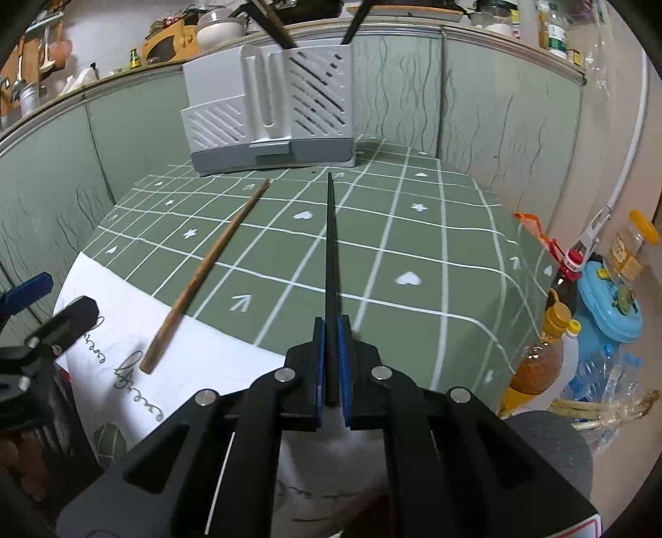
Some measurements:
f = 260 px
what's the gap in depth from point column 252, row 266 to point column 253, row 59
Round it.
Approximately 5 centimeters.

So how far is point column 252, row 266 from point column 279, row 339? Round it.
Straight line: 7 centimeters.

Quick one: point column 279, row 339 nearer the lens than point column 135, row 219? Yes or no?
yes

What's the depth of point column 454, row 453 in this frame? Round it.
Close to 5 centimeters.

